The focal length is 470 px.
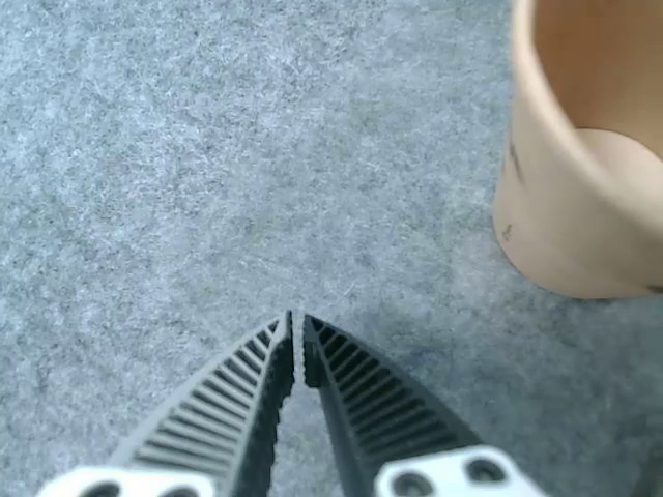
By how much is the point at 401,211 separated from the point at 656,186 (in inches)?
2.75

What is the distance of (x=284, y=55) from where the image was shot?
15.3cm

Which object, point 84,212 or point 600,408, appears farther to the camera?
point 84,212

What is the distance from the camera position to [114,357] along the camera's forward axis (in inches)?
5.64

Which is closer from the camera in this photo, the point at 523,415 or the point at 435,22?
the point at 523,415

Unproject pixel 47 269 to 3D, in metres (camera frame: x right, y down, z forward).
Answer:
(-0.091, 0.006, 0.151)

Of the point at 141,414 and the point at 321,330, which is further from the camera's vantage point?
the point at 141,414

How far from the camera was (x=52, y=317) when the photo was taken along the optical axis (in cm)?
14.8

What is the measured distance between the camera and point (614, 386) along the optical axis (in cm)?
12.4

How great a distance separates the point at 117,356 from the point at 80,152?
6.9 cm

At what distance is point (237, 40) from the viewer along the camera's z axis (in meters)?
0.157

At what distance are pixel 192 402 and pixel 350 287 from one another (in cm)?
5.9

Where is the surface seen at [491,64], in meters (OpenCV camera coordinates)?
(0.049, -0.056, 0.143)

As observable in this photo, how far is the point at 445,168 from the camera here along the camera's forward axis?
14.0 centimetres

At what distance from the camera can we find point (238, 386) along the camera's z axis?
9.7 centimetres

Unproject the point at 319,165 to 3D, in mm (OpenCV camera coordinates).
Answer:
(-3, -26, 145)

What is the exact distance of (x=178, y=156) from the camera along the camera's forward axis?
15.2cm

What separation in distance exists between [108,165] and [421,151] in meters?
0.102

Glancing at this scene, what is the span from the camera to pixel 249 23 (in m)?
0.157

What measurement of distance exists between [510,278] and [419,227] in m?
0.029

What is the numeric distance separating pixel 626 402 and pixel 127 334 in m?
0.142
